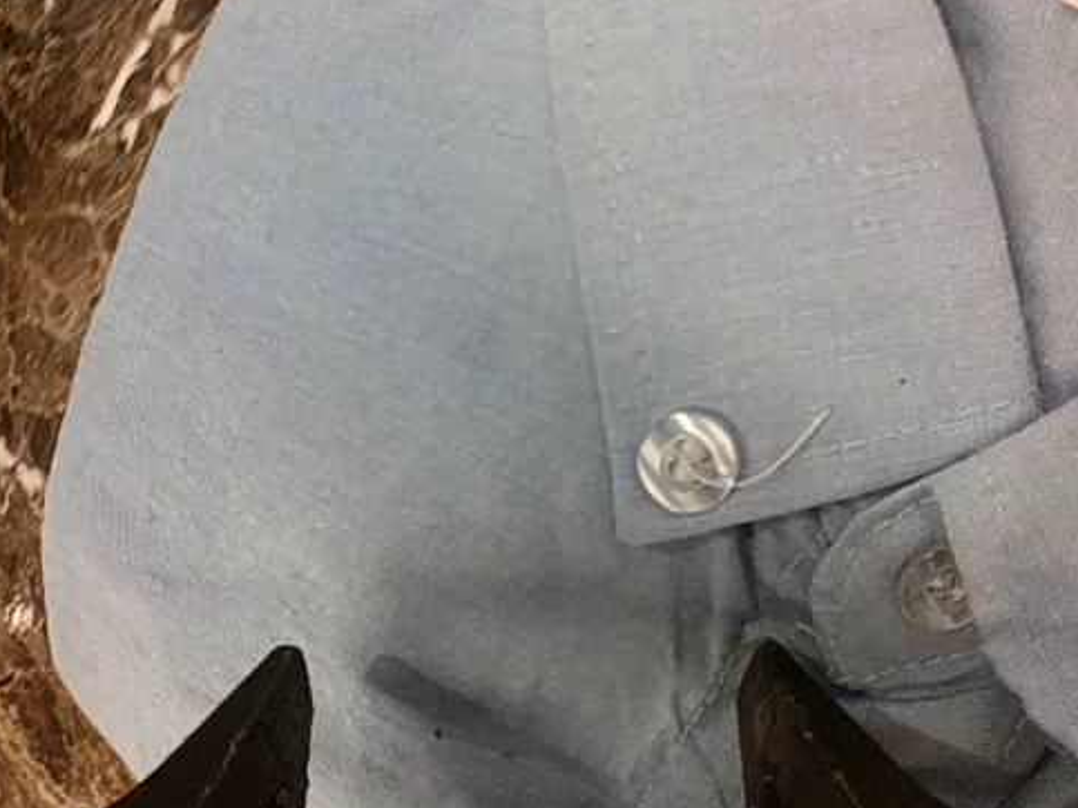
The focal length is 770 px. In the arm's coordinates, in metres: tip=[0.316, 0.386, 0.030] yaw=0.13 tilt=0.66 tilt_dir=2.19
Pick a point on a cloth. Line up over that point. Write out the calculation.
Cloth: at (626, 94)
Going straight down, the gripper lands at: (539, 675)
Gap right in the picture ≈ 0.015 m
Gap up in the picture ≈ 0.077 m
Picture right, in the arm's axes = (cos(yaw), sin(yaw)) = (cos(0.13), sin(0.13)) = (0.992, 0.130)
Picture up, in the arm's axes = (-sin(yaw), cos(yaw)) = (-0.130, 0.992)
Move = gap right × picture right + gap up × picture up = 0.015 × (0.992, 0.130) + 0.077 × (-0.130, 0.992) = (0.005, 0.078) m
Target = tip + move = (0.316, 0.386) + (0.005, 0.078) = (0.321, 0.464) m
Length of the move = √(0.005² + 0.078²) = 0.078 m
Lined up to begin with (within 0.02 m)? 0.078 ≥ 0.02, so no
